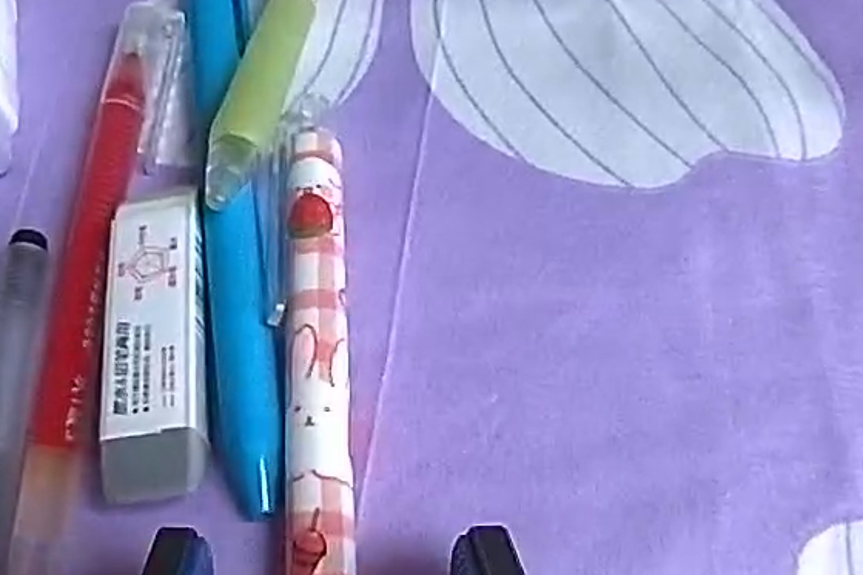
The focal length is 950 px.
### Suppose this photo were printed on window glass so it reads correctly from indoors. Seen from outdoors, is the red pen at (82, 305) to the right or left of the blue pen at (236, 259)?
right

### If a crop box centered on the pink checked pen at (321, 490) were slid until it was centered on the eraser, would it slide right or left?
left

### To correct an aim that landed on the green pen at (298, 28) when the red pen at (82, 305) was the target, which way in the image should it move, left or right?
left

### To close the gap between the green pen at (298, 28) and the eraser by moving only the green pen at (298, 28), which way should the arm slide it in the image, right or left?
left

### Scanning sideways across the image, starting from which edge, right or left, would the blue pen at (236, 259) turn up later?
right

